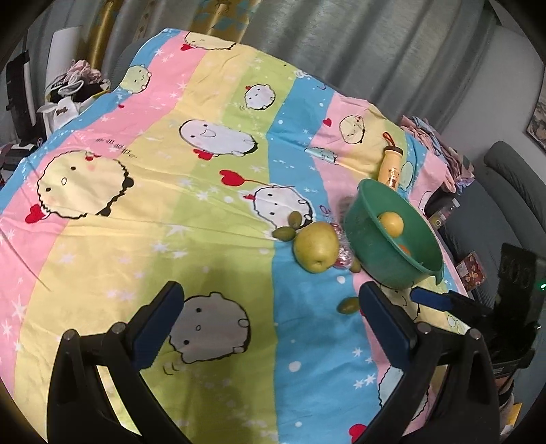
Query: Can the hand, opened 9 cm, get around the pear @ (315, 248)?
A: Yes
B: No
Result: A
Query: Which of the pear @ (315, 248) and the small green fruit @ (285, 233) is the camera farther from?
A: the pear
B: the small green fruit
Result: B
Query: I'm wondering how far the pear @ (315, 248) is from the green bowl @ (397, 270).
A: 13 cm
B: 8 cm
C: 5 cm
Result: A
